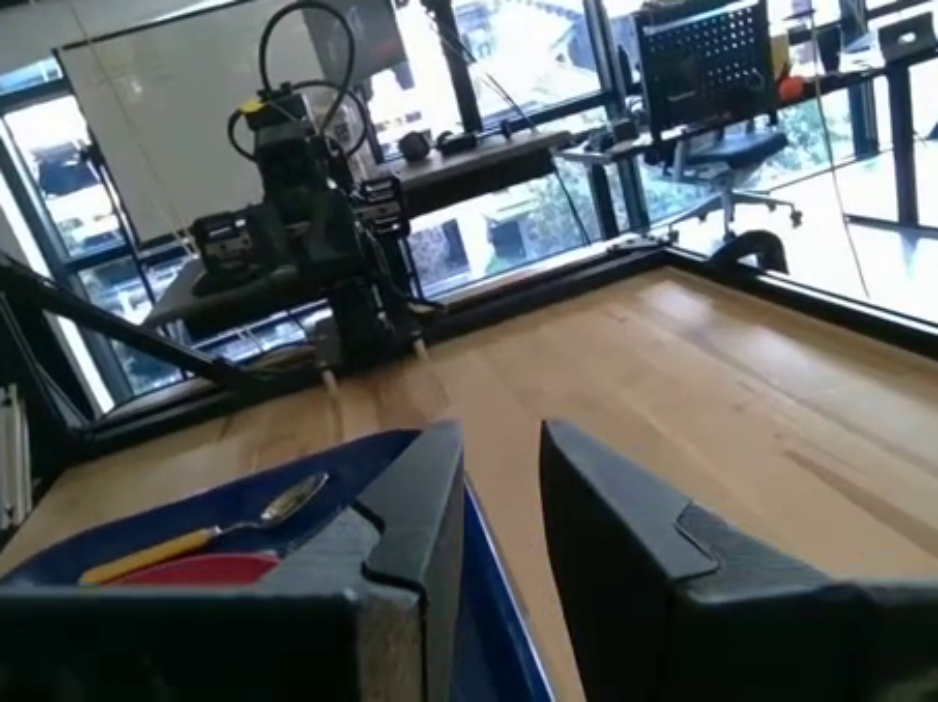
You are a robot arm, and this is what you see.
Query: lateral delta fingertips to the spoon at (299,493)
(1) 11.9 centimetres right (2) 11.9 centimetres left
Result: 2
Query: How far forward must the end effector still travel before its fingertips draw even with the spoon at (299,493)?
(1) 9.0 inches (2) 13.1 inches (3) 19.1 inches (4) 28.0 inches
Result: 2
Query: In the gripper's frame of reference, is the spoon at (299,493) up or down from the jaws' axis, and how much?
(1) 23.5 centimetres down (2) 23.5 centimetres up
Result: 1
